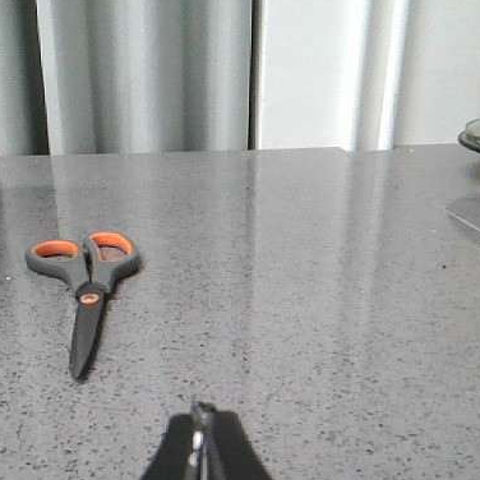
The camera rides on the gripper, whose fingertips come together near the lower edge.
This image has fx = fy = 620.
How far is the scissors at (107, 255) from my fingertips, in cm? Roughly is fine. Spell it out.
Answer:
thirty-six centimetres
